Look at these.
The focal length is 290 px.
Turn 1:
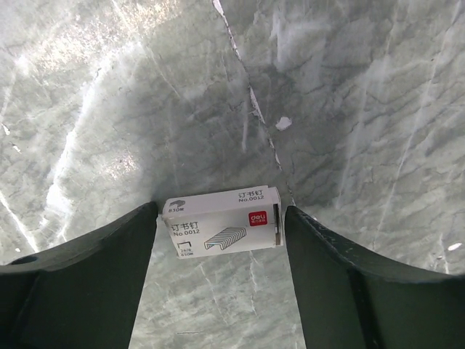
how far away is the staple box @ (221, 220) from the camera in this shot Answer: About 0.137 meters from the camera.
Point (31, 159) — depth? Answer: 0.135 meters.
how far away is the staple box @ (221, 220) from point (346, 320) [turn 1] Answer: Approximately 0.077 meters.
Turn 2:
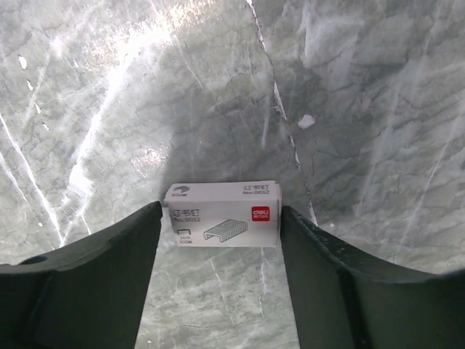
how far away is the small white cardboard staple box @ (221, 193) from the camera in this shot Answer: I'd estimate 0.135 meters.
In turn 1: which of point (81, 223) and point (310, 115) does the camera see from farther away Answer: Point (81, 223).
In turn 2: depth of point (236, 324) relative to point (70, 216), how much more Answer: Estimated 0.038 meters.
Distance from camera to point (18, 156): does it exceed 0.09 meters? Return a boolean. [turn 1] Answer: true
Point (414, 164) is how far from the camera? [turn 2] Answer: Somewhere near 0.133 meters.
